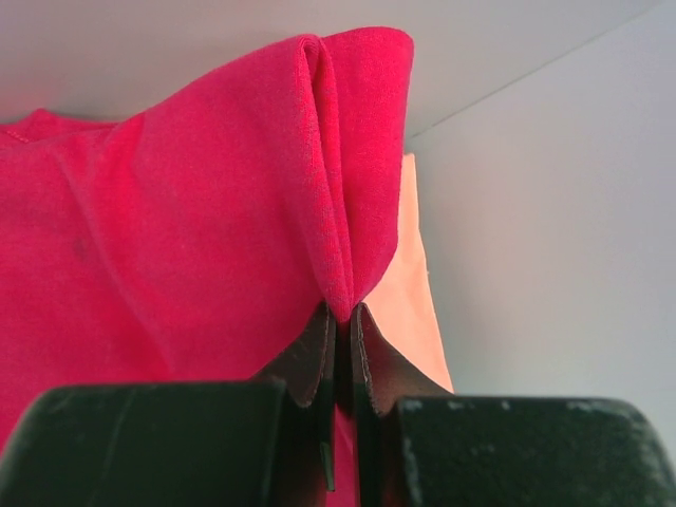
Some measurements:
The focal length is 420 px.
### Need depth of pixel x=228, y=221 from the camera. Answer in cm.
15.0cm.

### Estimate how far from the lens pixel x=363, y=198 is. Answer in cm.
13.6cm.

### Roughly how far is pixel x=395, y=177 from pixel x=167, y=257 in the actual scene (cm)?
9.1cm.

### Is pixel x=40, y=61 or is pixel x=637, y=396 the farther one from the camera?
Pixel x=637, y=396.

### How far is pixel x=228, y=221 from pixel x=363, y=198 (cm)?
5.1cm.

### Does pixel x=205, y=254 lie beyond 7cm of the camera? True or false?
True.

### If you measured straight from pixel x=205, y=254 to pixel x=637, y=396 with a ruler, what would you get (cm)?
27.9cm.

